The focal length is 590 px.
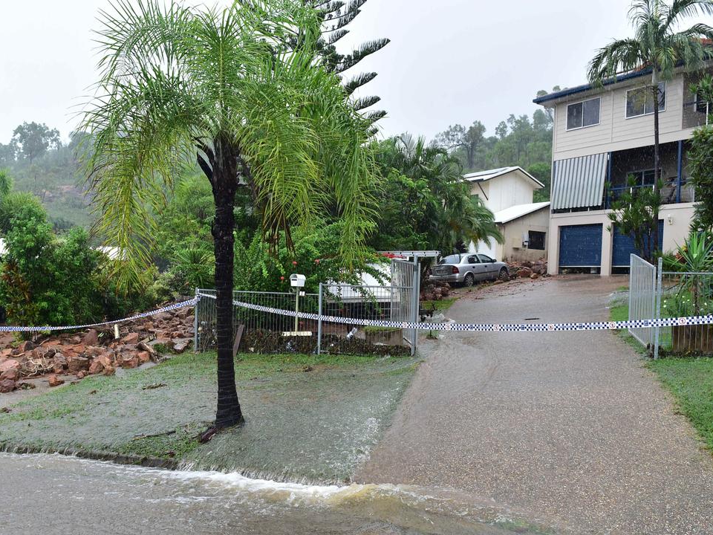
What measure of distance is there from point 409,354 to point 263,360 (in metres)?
2.78

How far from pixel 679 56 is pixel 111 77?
2070 centimetres

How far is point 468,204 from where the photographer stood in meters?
24.9

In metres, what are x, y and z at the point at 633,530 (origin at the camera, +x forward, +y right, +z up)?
(4.79, 2.17, -2.06)

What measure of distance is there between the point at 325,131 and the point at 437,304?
46.7 feet

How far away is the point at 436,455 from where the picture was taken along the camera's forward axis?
6.36 meters

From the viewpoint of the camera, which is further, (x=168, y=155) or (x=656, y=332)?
(x=656, y=332)

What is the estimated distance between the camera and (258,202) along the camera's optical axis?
7026 millimetres

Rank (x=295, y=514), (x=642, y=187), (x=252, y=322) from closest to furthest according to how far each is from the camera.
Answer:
(x=295, y=514) → (x=252, y=322) → (x=642, y=187)

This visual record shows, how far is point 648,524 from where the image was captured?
4855mm

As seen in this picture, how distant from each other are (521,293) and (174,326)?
13016 mm

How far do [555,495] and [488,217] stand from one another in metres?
22.3

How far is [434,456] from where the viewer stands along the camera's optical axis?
20.8 ft

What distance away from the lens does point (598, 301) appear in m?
18.3

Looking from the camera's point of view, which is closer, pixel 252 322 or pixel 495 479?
pixel 495 479

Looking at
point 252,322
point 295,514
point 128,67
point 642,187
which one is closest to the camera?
point 295,514

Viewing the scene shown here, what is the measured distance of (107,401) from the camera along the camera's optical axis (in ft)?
28.3

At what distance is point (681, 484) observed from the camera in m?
5.53

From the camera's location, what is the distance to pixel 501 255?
3304cm

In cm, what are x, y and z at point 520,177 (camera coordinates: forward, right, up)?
(3861, 1043, 577)

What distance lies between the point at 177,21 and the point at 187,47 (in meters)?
0.34

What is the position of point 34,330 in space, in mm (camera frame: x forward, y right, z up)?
(13207, -7411, -1445)

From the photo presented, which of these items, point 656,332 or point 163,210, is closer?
point 163,210
